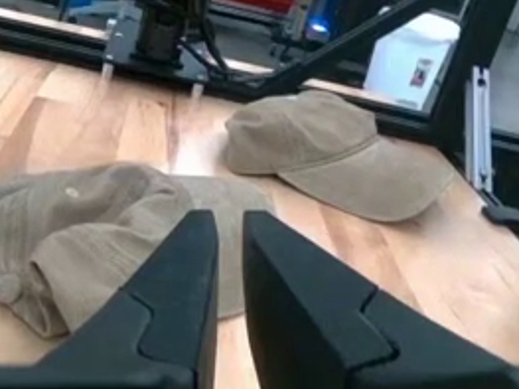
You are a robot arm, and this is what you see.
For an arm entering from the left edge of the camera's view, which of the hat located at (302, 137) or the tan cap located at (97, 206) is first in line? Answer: the tan cap
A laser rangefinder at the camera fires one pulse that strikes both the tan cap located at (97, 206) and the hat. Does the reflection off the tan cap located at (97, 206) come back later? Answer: no
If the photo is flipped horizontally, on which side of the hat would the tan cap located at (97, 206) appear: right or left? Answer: right
